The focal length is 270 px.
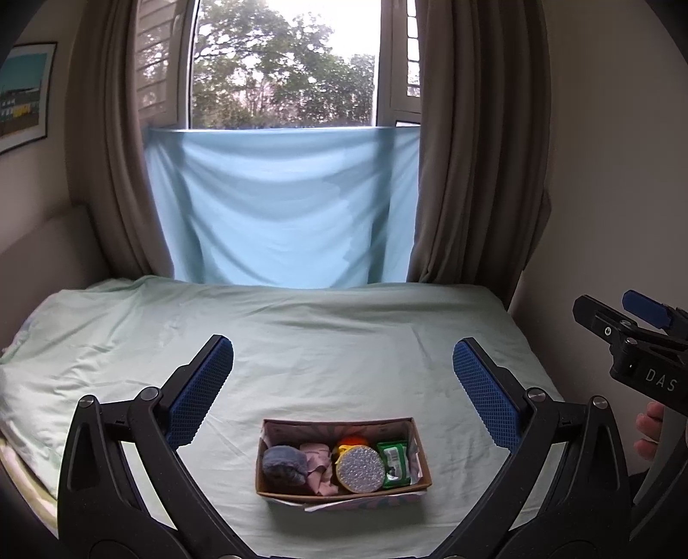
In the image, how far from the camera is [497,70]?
620mm

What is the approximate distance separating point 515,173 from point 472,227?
0.291m

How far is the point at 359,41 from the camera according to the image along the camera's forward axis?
2.578 feet

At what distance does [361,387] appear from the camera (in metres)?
0.646

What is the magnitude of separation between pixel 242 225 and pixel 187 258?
374mm

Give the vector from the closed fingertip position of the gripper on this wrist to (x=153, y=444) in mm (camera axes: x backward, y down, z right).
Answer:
(86, 13, -51)

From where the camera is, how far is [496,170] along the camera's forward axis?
0.830 metres

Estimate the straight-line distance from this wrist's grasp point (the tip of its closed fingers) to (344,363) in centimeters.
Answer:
63.2

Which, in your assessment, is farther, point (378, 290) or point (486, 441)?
point (378, 290)

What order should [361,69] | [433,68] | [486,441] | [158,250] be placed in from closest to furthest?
[486,441]
[433,68]
[361,69]
[158,250]

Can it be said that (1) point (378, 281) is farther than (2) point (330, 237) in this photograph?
Yes

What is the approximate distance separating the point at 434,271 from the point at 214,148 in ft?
3.358

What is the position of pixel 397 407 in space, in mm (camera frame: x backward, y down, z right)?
(-588, 354, 135)

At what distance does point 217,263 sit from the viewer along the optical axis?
1.188 meters

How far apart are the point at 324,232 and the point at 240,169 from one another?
44.7 cm

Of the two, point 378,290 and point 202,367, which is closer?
point 202,367

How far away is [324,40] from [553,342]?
149.1 centimetres

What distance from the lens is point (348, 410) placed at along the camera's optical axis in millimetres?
582

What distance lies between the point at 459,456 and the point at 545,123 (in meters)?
1.110

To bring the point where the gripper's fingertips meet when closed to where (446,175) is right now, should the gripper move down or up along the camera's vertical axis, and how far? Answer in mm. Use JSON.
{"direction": "up", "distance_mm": 341}

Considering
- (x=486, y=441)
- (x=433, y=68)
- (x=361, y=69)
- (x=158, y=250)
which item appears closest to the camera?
(x=486, y=441)

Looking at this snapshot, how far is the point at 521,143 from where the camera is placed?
75.2 cm

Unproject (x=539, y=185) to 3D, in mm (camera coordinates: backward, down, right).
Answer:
(-786, -311, 753)

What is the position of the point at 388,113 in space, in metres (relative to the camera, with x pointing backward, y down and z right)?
(-0.915, -0.606, 0.177)

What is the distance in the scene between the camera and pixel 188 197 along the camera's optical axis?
1.016 meters

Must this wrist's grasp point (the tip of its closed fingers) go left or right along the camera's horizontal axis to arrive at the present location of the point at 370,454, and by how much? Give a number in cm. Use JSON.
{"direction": "right", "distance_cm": 5.2}

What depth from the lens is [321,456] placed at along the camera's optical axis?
413 mm
